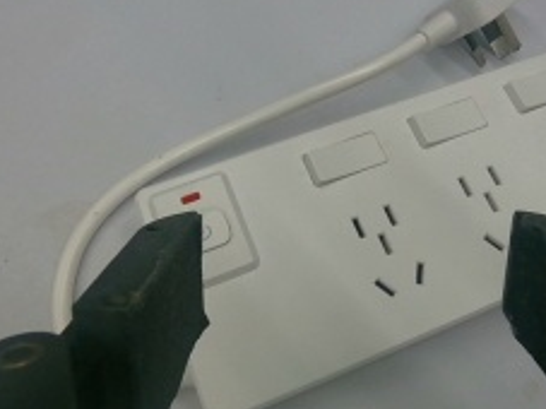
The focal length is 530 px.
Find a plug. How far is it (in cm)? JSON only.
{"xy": [467, 20], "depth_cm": 21.8}
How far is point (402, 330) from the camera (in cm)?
17.7
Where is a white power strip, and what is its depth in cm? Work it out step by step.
Pixel: (359, 212)
Endpoints: (384, 110), (471, 313)
Size in pixels = √((471 - 384)² + (313 - 110)²) = 221 px
True size ≈ 8.2 cm
Distance from the camera = focal length · true size / size in pixels = 530 · 8.2 / 221 = 19.7 cm
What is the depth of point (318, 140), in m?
0.198
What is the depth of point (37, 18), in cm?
23.7
